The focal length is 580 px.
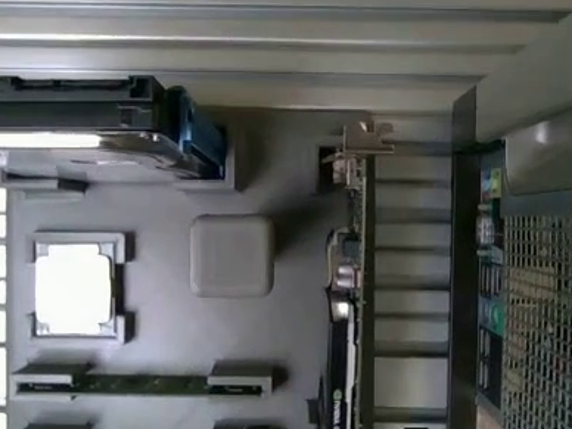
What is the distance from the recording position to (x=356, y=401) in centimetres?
26.4

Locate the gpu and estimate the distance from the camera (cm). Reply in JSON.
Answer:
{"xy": [347, 305], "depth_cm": 26.5}

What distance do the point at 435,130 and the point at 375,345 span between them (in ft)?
0.439

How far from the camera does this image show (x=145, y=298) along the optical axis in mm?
341

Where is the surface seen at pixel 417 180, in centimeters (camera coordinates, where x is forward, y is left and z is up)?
(34.6, -7.9, 2.0)

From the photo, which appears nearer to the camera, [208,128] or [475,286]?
[208,128]

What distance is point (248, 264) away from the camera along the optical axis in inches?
7.87

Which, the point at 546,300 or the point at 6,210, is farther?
the point at 6,210

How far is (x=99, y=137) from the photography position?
19.5cm

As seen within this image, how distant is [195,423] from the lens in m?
0.338

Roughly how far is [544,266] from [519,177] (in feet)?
0.158

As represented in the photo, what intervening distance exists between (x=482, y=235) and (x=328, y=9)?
0.529ft

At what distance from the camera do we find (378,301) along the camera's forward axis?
0.347 m

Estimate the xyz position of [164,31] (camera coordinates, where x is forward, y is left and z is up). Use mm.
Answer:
(352, 74, 111)

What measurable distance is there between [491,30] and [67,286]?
0.290m

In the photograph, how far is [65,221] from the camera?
13.43 inches

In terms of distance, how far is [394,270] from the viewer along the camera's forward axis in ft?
1.137

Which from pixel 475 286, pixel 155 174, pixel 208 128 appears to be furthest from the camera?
pixel 475 286
